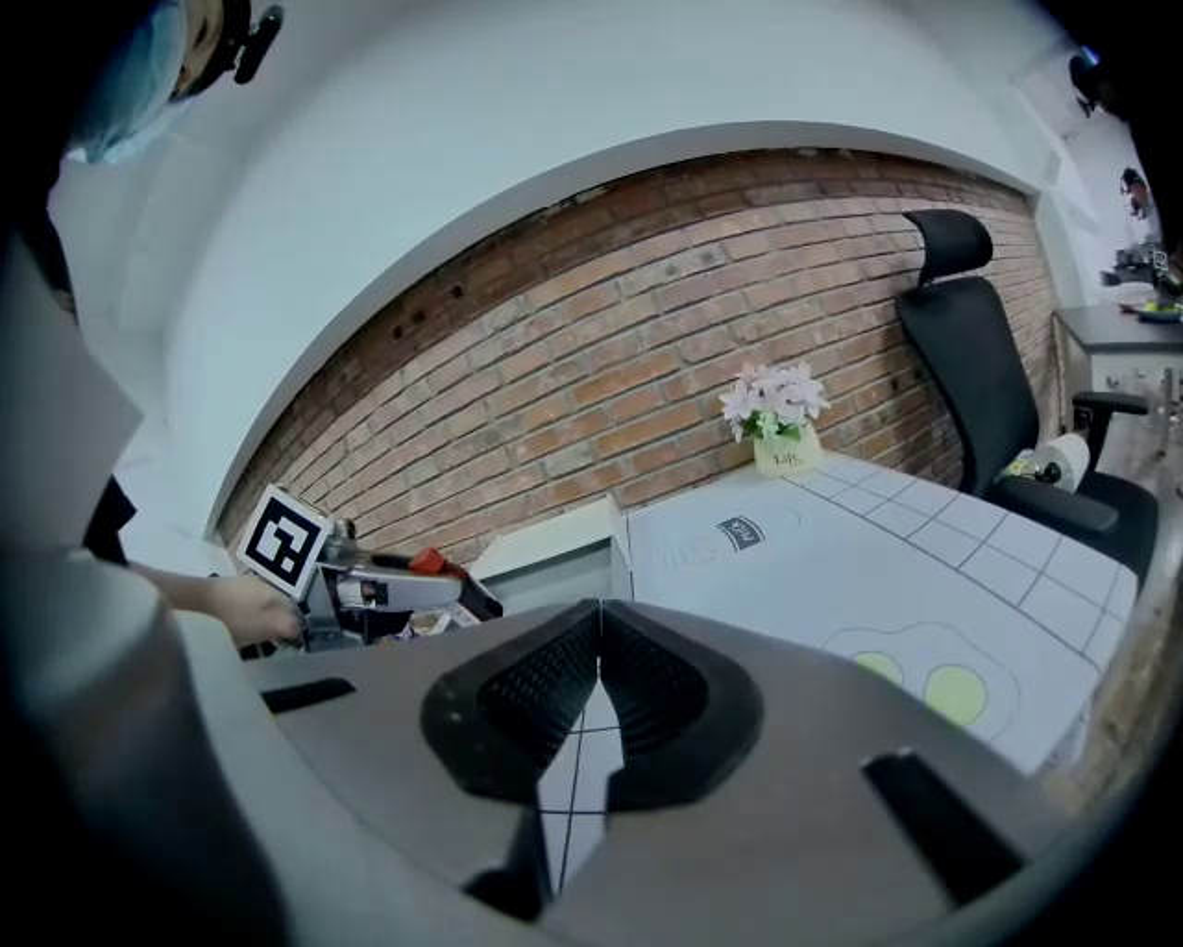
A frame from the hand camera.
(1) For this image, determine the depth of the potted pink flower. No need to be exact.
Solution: roughly 382 millimetres
